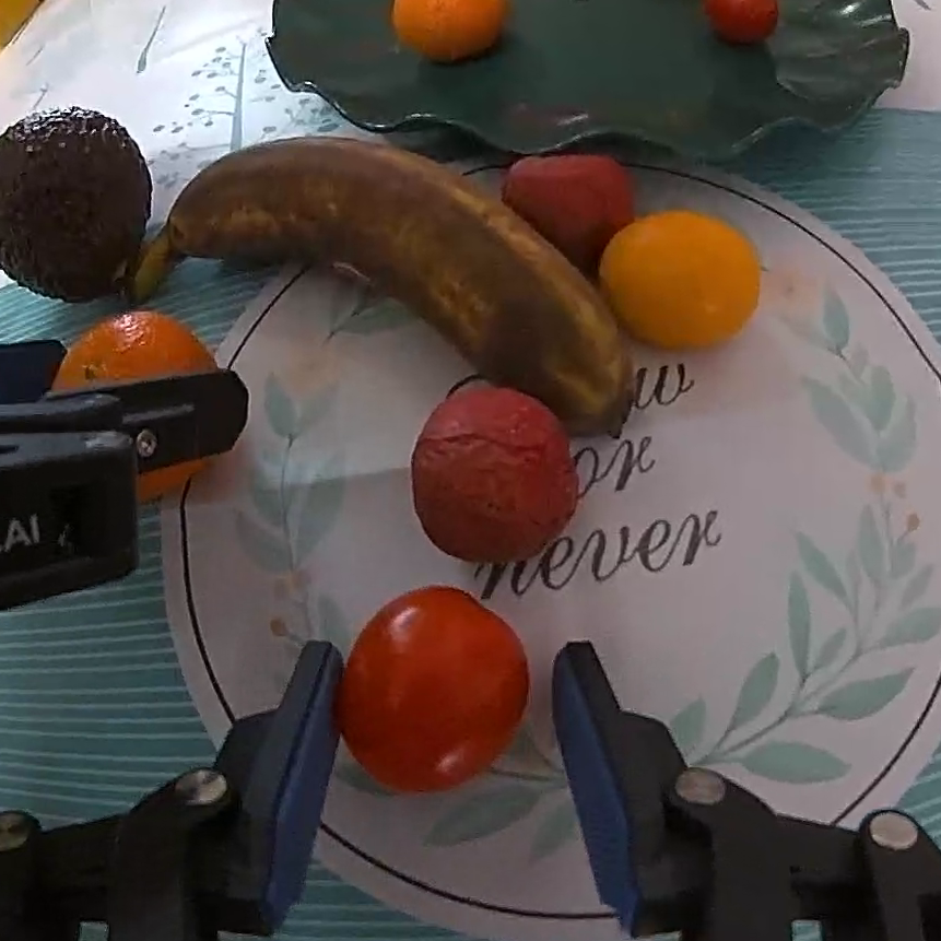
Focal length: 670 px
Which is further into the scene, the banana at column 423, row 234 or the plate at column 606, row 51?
The plate, I'd say.

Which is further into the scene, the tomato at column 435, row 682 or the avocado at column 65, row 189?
The avocado, I'd say.

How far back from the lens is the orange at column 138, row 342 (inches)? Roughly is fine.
Close to 5 inches.

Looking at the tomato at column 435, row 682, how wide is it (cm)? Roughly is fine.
Somewhere near 3 centimeters.

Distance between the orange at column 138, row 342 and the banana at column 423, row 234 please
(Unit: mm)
The distance is about 69 millimeters.

